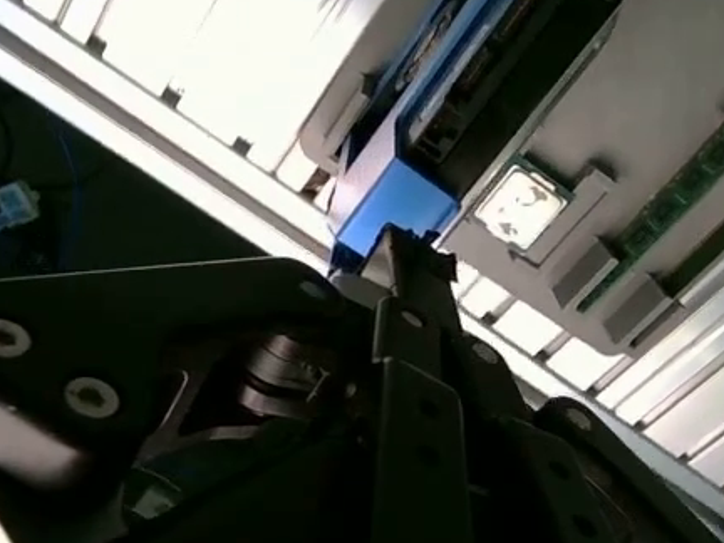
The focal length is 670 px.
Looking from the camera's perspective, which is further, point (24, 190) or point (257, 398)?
point (24, 190)

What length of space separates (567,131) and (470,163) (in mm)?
162

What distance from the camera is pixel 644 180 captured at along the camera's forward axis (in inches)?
12.60

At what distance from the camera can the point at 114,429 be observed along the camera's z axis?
0.230ft

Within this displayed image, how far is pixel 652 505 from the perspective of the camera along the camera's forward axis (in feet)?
0.34

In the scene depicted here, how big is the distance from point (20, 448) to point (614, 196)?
0.30 metres

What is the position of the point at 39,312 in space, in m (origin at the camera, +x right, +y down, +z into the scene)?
(-0.040, 0.005, 0.080)

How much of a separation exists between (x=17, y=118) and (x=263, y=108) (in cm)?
100.1

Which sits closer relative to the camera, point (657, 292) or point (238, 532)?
point (238, 532)

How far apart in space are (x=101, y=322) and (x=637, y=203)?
0.29 m

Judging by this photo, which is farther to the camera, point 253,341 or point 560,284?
point 560,284

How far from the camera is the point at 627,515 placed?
0.10 m

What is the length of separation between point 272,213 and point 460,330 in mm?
224

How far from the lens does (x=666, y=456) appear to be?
40.1 centimetres

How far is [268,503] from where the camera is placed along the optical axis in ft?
0.24

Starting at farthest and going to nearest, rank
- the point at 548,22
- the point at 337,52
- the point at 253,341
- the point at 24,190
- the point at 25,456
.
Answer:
1. the point at 24,190
2. the point at 337,52
3. the point at 548,22
4. the point at 253,341
5. the point at 25,456

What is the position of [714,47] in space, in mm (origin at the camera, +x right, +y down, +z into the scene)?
(151, -96, 295)

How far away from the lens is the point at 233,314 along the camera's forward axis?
0.10 meters

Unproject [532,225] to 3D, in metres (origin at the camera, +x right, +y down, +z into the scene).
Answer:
(0.080, -0.021, 0.318)

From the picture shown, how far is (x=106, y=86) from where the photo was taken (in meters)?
0.31

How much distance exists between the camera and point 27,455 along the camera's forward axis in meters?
0.07

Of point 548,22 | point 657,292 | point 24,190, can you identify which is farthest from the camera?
point 24,190

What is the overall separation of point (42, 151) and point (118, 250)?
0.702ft
